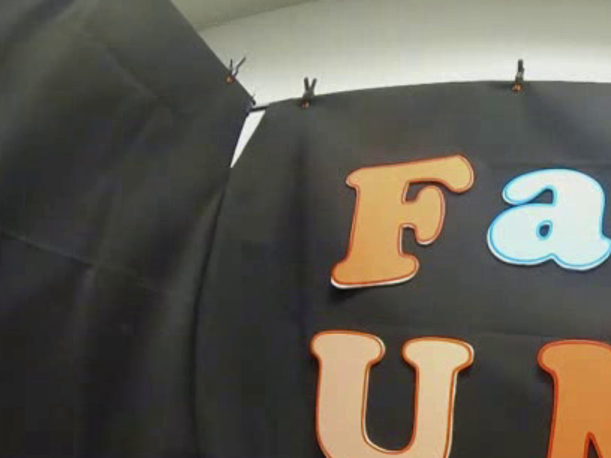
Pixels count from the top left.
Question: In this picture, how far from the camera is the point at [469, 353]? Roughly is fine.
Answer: Approximately 74 cm.

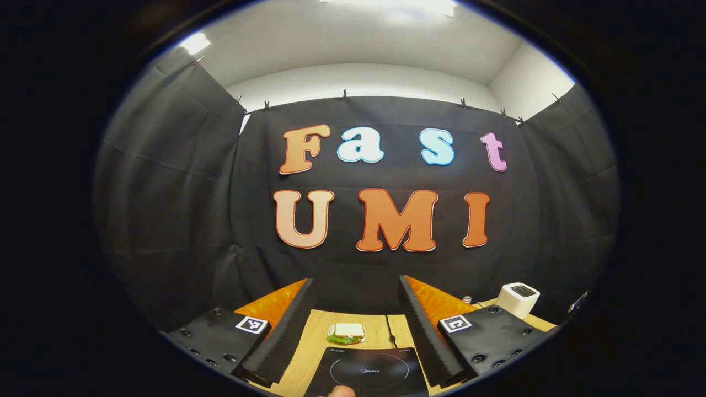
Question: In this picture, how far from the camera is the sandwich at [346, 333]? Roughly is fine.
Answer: Approximately 49 cm.

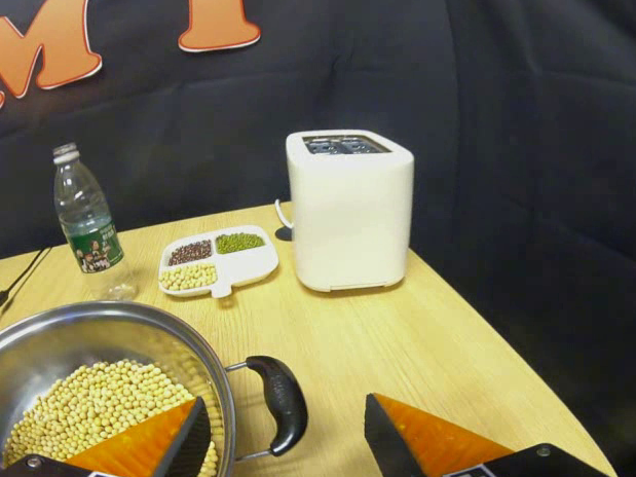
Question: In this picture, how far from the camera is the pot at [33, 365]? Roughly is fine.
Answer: Approximately 19 cm.

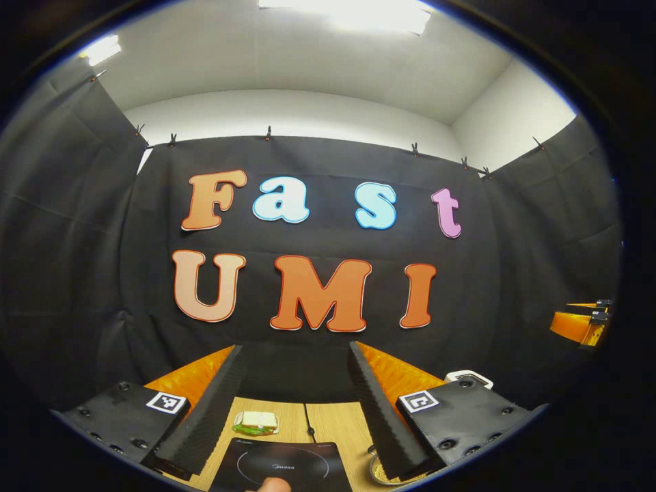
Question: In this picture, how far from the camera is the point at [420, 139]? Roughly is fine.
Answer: Approximately 170 cm.

